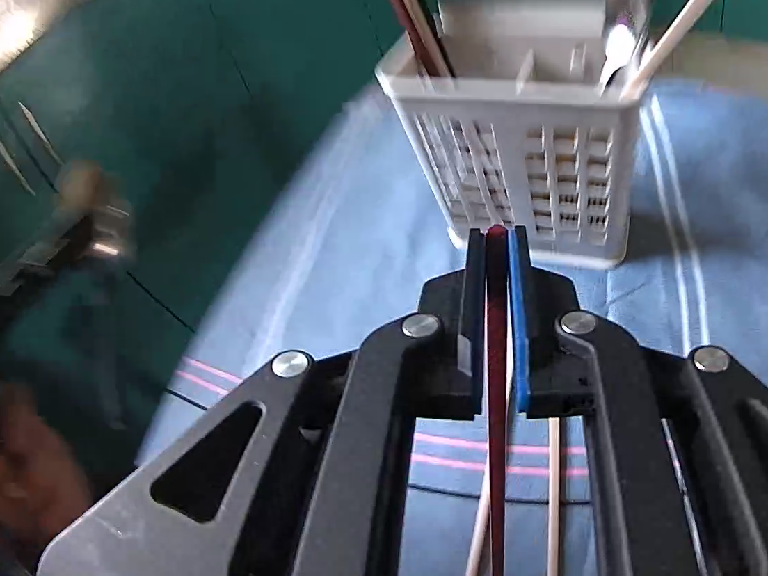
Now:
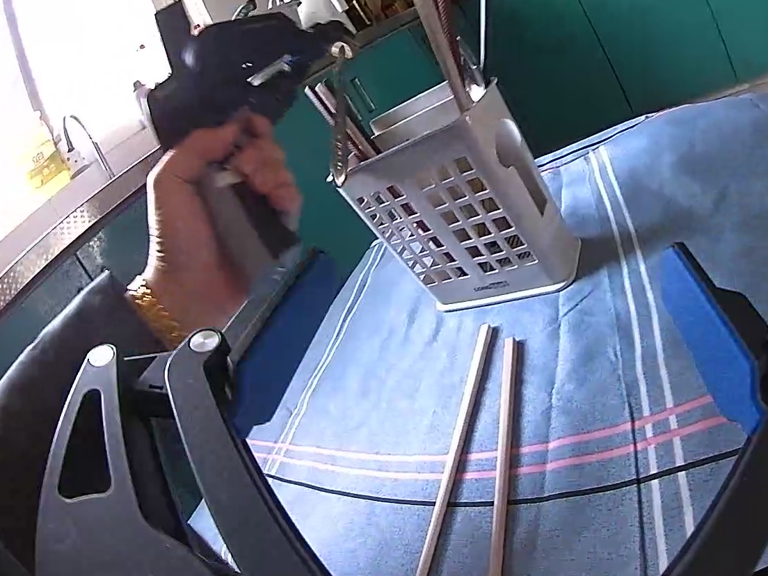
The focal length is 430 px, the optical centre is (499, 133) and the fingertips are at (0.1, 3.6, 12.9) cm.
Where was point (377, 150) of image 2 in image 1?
[448, 59]
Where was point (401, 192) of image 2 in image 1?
[491, 131]
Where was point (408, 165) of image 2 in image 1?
[527, 116]
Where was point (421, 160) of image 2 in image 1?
[549, 117]
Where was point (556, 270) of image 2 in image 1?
[612, 249]
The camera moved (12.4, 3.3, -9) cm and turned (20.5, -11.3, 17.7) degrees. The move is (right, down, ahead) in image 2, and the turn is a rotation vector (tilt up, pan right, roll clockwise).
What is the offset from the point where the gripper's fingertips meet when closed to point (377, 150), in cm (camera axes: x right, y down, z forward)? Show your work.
Same point in image 1: (448, 59)
Lens distortion: small
Corrected for the turn = (448, 59) rotated by (-20.5, 11.3, -17.7) degrees = (536, 218)
Disparity in x = 536 - 377 = 159 px
Pixels from centre = 536 - 499 = 37 px
Depth = (focal length * move right - pixels from centre * move ahead) / disparity = (430 * 12.4 - 37 * (-9)) / 159 = (5332 - (-333)) / 159 = 5665 / 159 = 35.6 cm
Right of the camera ~ -10.4 cm
Down from the camera ~ 1.5 cm
Offset = (right, down, depth) - fingertips = (-10.4, 1.5, 35.6) - (0.1, 3.6, 12.9) = (-10.5, -2.1, 22.7) cm
Between the fingers? no
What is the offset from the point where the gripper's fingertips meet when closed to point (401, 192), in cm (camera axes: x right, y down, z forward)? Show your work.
Same point in image 1: (491, 131)
Lens distortion: small
Corrected for the turn = (491, 131) rotated by (-20.5, 11.3, -17.7) degrees = (603, 280)
Disparity in x = 603 - 401 = 202 px
Pixels from centre = 603 - 499 = 104 px
Depth = (focal length * move right - pixels from centre * move ahead) / disparity = (430 * 12.4 - 104 * (-9)) / 202 = (5332 - (-936)) / 202 = 6268 / 202 = 31.0 cm
Right of the camera ~ -7.2 cm
Down from the camera ~ 4.4 cm
Offset = (right, down, depth) - fingertips = (-7.2, 4.4, 31.0) - (0.1, 3.6, 12.9) = (-7.3, 0.8, 18.1) cm
Between the fingers? no
